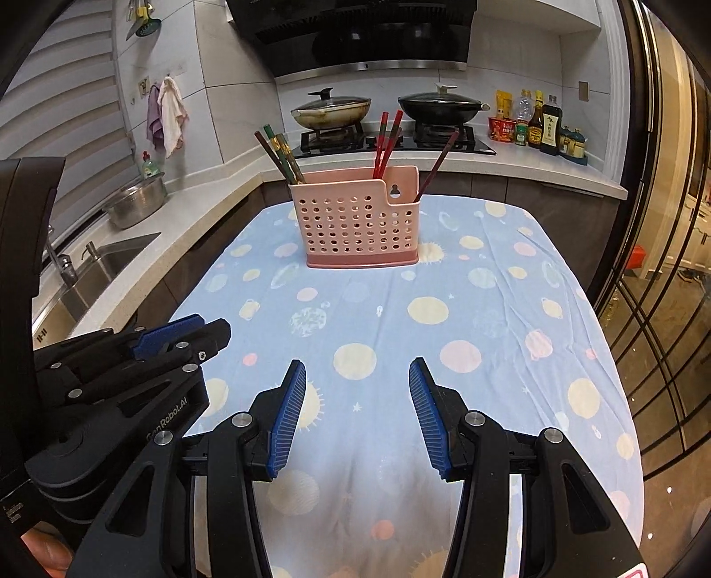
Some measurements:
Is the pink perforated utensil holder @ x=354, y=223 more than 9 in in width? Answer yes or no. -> No
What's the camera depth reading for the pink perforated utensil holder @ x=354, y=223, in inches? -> The pink perforated utensil holder @ x=354, y=223 appears at a camera distance of 15.4 in.
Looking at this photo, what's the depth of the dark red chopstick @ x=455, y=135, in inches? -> From the lens, the dark red chopstick @ x=455, y=135 is about 12.2 in away.
